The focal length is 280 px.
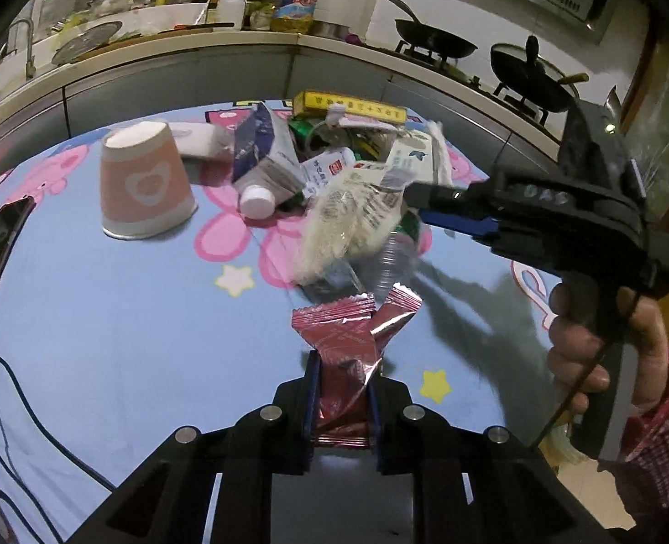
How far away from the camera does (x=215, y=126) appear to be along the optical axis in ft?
0.698

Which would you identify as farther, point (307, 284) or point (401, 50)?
point (401, 50)

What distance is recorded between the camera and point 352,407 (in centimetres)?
9.5

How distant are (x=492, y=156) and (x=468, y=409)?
68.2cm

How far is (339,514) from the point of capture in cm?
11.4

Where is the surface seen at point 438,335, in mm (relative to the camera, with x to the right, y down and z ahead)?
(81, 49, 204)

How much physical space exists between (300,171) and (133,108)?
2.073 feet

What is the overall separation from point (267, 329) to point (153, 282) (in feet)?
0.298

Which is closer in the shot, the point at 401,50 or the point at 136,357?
the point at 136,357

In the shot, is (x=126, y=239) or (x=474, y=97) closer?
(x=126, y=239)

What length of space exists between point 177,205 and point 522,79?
0.875 meters

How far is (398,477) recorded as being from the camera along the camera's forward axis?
0.134m

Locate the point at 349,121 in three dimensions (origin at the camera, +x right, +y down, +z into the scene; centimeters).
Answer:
(1.4, -14.5, 24.2)

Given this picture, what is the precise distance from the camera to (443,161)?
26.5 centimetres

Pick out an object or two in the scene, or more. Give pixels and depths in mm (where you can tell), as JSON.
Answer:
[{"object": "kitchen counter", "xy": [162, 46]}, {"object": "crinkled pink foil wrapper", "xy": [345, 339], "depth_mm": 113}, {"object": "phone", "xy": [2, 247]}, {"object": "blue cartoon tablecloth", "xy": [117, 320], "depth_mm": 144}, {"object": "white noodle bag", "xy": [345, 215], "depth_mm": 185}, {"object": "upturned pink paper cup", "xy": [142, 188], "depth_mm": 156}]

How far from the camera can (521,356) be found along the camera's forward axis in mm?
212

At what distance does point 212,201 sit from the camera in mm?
229

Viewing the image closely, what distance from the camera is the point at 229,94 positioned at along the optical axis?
0.699m
